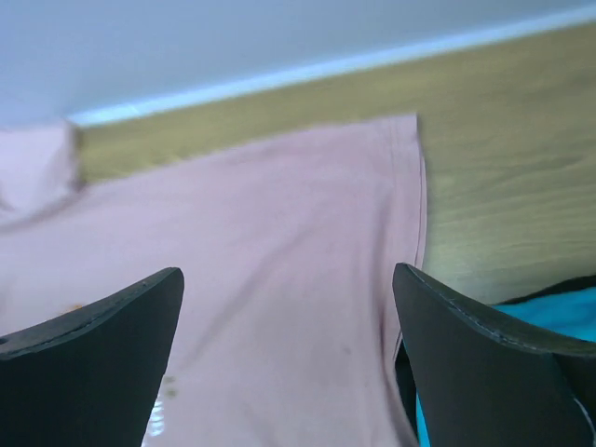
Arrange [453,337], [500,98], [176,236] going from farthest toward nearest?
1. [176,236]
2. [500,98]
3. [453,337]

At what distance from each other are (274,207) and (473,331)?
290 millimetres

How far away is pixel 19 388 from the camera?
0.207ft

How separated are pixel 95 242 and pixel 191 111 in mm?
181

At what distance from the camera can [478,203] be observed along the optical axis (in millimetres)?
315

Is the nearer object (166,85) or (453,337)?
(453,337)

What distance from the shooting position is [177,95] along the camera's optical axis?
16.24 inches

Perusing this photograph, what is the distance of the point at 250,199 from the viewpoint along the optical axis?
36.8cm

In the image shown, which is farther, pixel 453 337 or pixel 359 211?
pixel 359 211

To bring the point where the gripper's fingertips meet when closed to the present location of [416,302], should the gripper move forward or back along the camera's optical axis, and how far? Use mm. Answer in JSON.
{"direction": "back", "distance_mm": 28}

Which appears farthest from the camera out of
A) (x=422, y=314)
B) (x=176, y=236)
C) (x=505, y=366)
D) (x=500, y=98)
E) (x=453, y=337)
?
(x=176, y=236)

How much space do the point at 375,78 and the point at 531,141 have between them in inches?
5.88

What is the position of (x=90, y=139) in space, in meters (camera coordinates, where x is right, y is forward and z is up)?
(-0.249, 0.434, 0.104)

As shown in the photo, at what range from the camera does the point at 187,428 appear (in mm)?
348

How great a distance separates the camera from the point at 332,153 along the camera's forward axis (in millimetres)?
354

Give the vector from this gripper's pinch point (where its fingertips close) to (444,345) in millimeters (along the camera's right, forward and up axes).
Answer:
(44, -51, -13)

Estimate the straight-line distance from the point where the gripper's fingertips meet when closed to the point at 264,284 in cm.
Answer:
20.7

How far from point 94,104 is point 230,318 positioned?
30.4cm

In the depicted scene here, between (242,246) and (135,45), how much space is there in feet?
0.69

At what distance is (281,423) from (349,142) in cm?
26.5

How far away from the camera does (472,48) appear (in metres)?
0.34

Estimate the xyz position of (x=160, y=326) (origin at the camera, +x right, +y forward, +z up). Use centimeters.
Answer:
(-4.7, 12.4, -3.4)

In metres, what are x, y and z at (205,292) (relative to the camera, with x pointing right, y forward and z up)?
(-0.094, 0.365, -0.066)

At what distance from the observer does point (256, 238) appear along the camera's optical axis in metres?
0.36

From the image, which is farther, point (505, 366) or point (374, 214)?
point (374, 214)

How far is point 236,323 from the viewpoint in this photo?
0.35m

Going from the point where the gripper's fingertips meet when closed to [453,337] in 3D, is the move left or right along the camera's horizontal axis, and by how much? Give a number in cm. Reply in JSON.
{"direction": "right", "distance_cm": 4.4}
